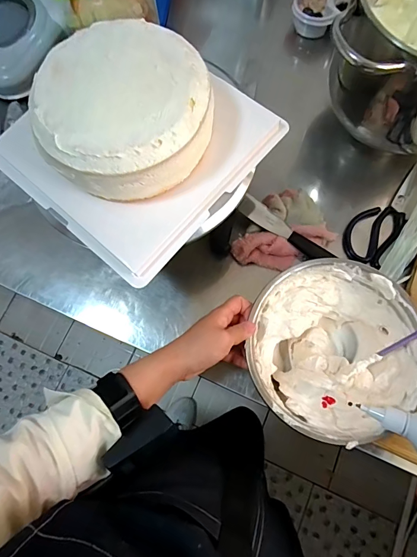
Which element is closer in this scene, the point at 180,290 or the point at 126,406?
the point at 126,406

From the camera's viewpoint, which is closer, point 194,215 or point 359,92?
point 194,215

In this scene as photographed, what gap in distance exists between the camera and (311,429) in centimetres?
40.4

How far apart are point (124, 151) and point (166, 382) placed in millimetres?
238

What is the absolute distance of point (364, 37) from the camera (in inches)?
17.34

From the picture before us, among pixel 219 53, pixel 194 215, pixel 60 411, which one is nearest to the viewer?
pixel 60 411

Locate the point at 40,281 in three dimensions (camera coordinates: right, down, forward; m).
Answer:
(-0.254, 0.004, 0.545)

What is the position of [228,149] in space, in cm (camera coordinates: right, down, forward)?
(2.4, -15.1, 42.6)

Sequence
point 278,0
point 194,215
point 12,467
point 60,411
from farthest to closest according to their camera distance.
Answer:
1. point 278,0
2. point 194,215
3. point 60,411
4. point 12,467

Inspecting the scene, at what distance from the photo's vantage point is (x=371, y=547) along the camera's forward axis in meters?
1.09

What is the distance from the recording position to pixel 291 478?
45.64 inches

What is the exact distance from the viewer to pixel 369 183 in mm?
648

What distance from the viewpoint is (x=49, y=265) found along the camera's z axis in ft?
1.81

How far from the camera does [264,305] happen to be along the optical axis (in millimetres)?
462

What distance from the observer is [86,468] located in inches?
13.17

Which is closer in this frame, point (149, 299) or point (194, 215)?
point (194, 215)

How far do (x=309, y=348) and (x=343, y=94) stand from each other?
14.20 inches

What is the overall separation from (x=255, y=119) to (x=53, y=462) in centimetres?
41.9

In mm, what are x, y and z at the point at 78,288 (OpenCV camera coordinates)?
(-195, 15, 541)

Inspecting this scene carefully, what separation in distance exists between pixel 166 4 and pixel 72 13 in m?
0.20

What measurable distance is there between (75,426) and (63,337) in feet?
3.40

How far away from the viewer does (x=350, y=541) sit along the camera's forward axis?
3.618 feet

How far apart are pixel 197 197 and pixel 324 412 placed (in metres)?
0.29
